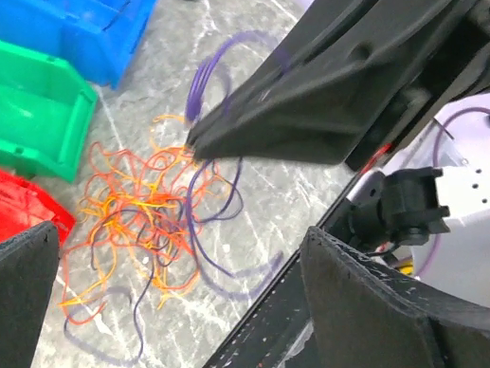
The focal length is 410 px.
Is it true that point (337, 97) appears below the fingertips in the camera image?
No.
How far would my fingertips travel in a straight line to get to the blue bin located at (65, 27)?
369 millimetres.
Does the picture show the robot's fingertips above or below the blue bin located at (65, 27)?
Below.
